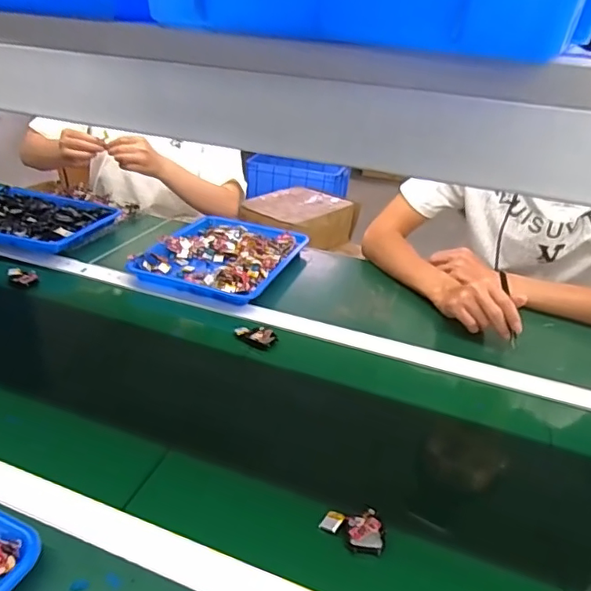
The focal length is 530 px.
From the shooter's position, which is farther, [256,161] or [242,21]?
[256,161]

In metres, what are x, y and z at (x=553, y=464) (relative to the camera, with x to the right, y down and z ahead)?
(0.560, 0.375, 1.171)

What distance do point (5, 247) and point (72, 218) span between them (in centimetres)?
13.4

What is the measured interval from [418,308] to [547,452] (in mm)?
551

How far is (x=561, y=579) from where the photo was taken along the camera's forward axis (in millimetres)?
1131

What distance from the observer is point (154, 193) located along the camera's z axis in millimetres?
1236

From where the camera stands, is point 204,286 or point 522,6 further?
point 204,286

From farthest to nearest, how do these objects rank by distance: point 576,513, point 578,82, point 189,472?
point 576,513 > point 189,472 > point 578,82

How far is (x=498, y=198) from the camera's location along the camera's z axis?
0.98 metres

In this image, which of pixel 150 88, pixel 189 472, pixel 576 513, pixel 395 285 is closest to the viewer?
pixel 150 88

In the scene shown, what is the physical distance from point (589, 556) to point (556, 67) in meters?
1.20

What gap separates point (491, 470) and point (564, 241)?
0.50 metres

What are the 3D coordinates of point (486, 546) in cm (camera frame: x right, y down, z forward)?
(43.9, 58.8, 121.6)

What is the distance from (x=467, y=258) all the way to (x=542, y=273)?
0.552ft

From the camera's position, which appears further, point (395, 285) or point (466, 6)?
point (395, 285)

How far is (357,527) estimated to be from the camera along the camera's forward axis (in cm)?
49.0

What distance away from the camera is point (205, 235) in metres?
1.05

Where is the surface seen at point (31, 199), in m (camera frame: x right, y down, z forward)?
(-0.545, -0.194, 1.058)

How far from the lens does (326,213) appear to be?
94.56 inches

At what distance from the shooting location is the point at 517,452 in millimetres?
1206

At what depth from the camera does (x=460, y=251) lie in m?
0.96

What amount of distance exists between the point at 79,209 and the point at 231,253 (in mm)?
345

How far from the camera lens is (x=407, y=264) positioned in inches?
37.43
